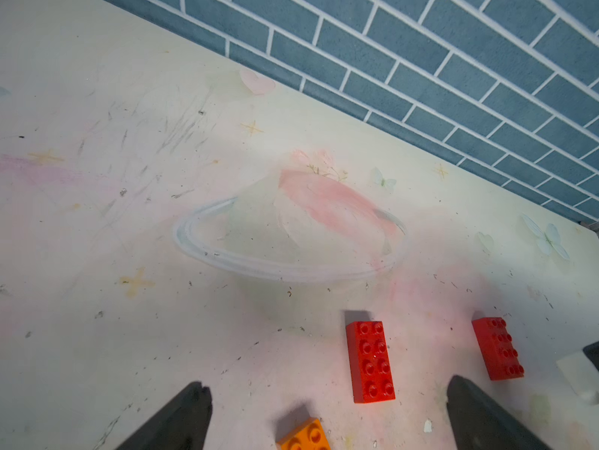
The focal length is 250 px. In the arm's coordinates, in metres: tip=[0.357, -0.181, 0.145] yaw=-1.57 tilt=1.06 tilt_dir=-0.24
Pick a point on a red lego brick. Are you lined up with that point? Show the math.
Red lego brick: pixel (372, 383)
Where the gripper would land, going straight down: (261, 394)
Offset right in the image ~ 0.089 m
Offset up in the image ~ 0.008 m
Image right, in the arm's axes = (cos(yaw), sin(yaw)) = (cos(-1.57), sin(-1.57)) = (0.001, -1.000)
Image up, in the arm's axes = (-sin(yaw), cos(yaw)) = (1.000, 0.001)
Move = offset right * image right + offset up * image up = 0.089 * (0.001, -1.000) + 0.008 * (1.000, 0.001) = (0.008, -0.089) m
Goal = tip + move = (0.357, -0.181) + (0.008, -0.089) = (0.365, -0.270) m
Length of the move = sqrt(0.008**2 + (-0.089)**2) = 0.089 m
Lined up (within 0.02 m)? 0.089 >= 0.02, so no
